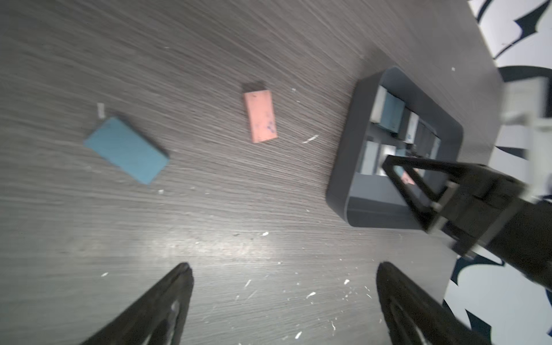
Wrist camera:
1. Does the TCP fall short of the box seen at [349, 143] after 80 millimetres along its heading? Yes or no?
Yes.
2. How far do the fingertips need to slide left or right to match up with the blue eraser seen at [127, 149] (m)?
Left by 0.112 metres.
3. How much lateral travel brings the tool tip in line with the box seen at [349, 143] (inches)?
Right by 3.3 inches.
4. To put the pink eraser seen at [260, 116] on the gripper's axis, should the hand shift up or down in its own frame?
Up.
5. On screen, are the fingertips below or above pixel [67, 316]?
Above.
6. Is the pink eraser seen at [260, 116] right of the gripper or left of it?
Left.
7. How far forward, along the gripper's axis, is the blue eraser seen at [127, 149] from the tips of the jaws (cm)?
6.7 centimetres.
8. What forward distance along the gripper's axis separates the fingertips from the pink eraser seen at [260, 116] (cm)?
12.3 centimetres.
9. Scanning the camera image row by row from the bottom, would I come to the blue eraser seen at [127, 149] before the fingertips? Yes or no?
No.
